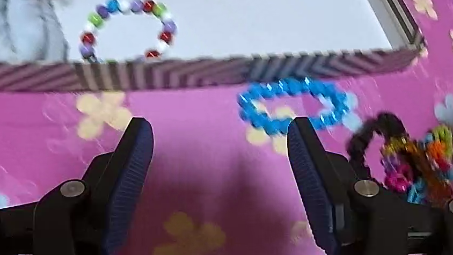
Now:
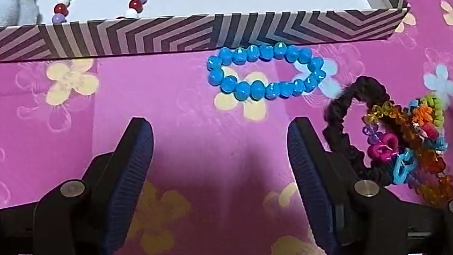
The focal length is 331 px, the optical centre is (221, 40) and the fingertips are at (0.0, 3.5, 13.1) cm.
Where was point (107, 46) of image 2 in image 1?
[141, 81]
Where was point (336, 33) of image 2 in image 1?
[358, 69]
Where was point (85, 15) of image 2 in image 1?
[116, 48]
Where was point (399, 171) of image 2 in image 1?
[412, 199]
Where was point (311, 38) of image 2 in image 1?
[334, 73]
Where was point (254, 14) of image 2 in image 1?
[287, 55]
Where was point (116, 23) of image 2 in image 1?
[152, 62]
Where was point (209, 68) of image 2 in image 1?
[241, 104]
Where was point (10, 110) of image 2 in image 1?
[39, 142]
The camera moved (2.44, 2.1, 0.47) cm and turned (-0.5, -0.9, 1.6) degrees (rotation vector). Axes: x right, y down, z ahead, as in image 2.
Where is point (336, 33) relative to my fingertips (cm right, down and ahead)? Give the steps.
Same point in image 1: (358, 69)
Lens distortion: too large to triangulate
Estimated depth ~ 22.4 cm
Right of the camera ~ 8.1 cm
Down from the camera ~ -0.5 cm
Offset = (right, down, depth) - fingertips = (8.1, -0.5, 22.4) - (0.0, 3.5, 13.1) = (8.1, -4.0, 9.3) cm
Is that point where the fingertips would close? no
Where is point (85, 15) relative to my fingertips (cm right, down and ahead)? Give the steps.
Same point in image 1: (116, 48)
Lens distortion: too large to triangulate
Estimated depth ~ 22.1 cm
Right of the camera ~ -9.7 cm
Down from the camera ~ -1.8 cm
Offset = (right, down, depth) - fingertips = (-9.7, -1.8, 22.1) - (0.0, 3.5, 13.1) = (-9.7, -5.3, 9.0) cm
Is that point where the fingertips would close? no
